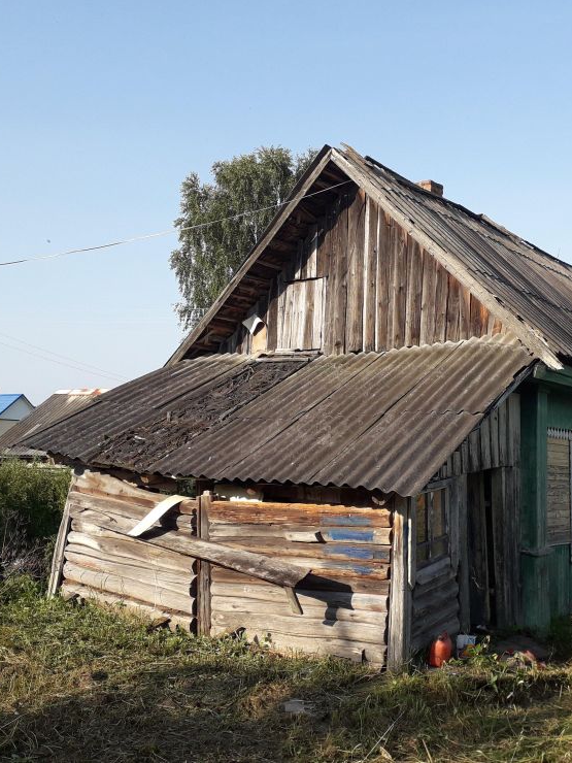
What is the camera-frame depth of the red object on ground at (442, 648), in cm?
789.8
